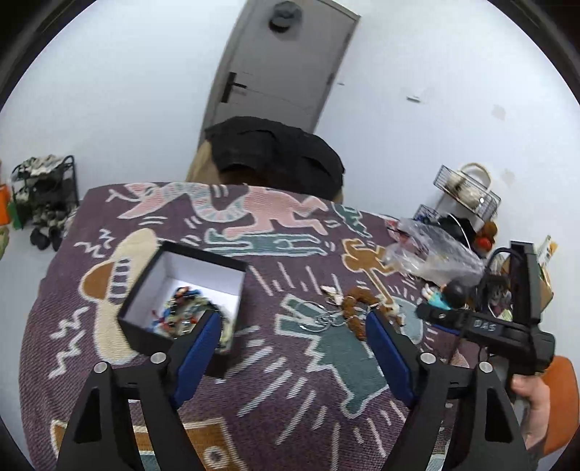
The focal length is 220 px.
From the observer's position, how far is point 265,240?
390mm

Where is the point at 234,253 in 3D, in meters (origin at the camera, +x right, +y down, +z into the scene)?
(-0.088, 0.002, 0.335)

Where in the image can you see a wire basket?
(468, 188)

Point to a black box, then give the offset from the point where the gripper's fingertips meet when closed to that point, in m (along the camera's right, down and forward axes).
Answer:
[145, 319], offset (-0.156, 0.037, 0.063)

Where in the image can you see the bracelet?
[349,309]

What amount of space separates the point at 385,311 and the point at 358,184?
3.659 feet

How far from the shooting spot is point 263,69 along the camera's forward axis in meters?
1.162

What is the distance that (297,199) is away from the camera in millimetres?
504

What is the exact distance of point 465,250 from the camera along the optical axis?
43.0cm

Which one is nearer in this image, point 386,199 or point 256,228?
point 256,228

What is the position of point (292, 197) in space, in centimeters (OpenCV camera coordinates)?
(0.2, -12.4, 49.7)

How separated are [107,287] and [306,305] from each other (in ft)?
0.873

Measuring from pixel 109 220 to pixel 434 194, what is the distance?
44.92 inches

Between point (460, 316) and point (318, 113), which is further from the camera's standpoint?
point (318, 113)

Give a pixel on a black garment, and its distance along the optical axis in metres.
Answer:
(276,152), 0.640 metres

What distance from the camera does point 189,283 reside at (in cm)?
25.9

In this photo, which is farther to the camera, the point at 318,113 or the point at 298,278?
the point at 318,113

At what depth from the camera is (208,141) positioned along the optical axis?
0.563 m

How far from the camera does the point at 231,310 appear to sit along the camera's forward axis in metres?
0.250

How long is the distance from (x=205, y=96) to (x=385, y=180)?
1.276 m

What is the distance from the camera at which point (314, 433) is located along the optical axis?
0.162 meters
